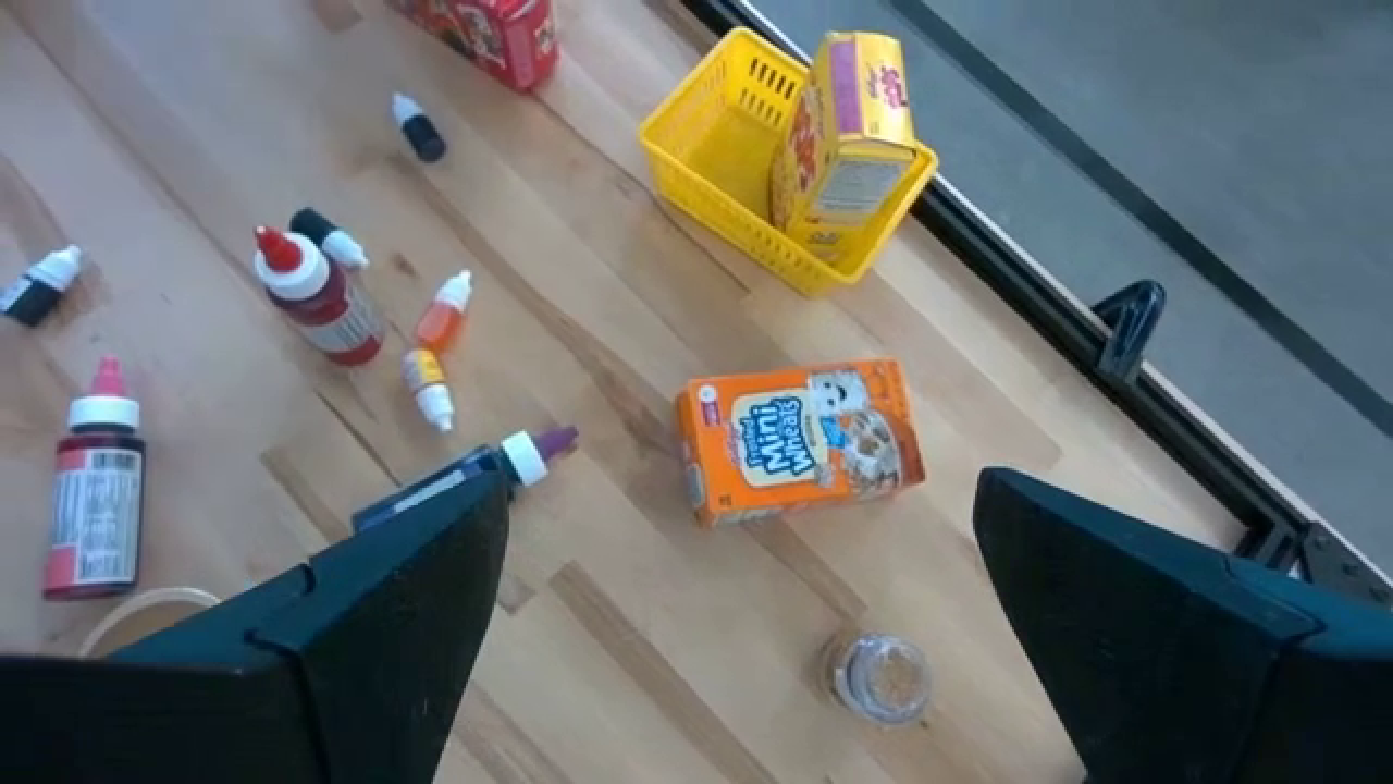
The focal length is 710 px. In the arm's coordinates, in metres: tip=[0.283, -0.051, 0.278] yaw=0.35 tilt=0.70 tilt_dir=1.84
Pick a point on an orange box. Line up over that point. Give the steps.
Orange box: pixel (799, 443)
Going straight down, the gripper lands at: (672, 596)
Error right in the picture: about 0.065 m
Error up in the picture: about 0.078 m
Picture right, in the arm's axes = (cos(yaw), sin(yaw)) = (cos(0.35), sin(0.35)) = (0.939, 0.343)
Picture up, in the arm's axes = (-sin(yaw), cos(yaw)) = (-0.343, 0.939)
Move = error right * picture right + error up * picture up = 0.065 * (0.939, 0.343) + 0.078 * (-0.343, 0.939) = (0.034, 0.096) m
Target = tip + move = (0.283, -0.051) + (0.034, 0.096) = (0.317, 0.045) m
Distance to move = sqrt(0.034^2 + 0.096^2) = 0.102 m
Lined up already (within 0.02 m)? 0.102 >= 0.02, so no
